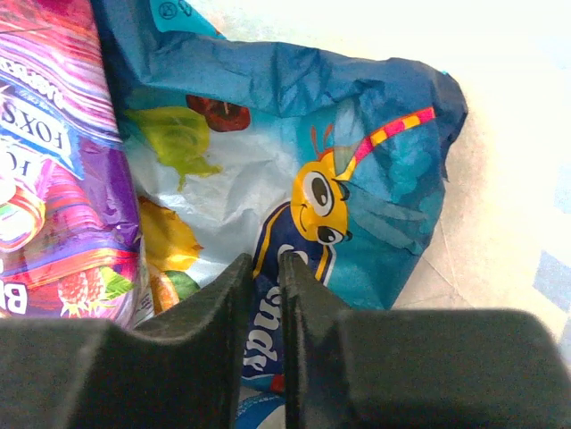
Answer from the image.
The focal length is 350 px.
How much farther the surface at (381, 243) is than the surface at (37, 64) from the camera: 1.3 inches.
The surface at (207, 268) lies at roughly 5.7 inches from the camera.
The surface at (37, 64) and the surface at (182, 309) are 3.4 inches apart.
The estimated distance from the surface at (381, 243) to the surface at (207, 268) is 2.8 inches.
The distance between the camera and the surface at (310, 231) comes out to 5.6 inches.
The distance from the camera to the surface at (182, 309) is 3.3 inches.
Out of the surface at (305, 281) and the surface at (370, 241), the one further from the camera is the surface at (370, 241).
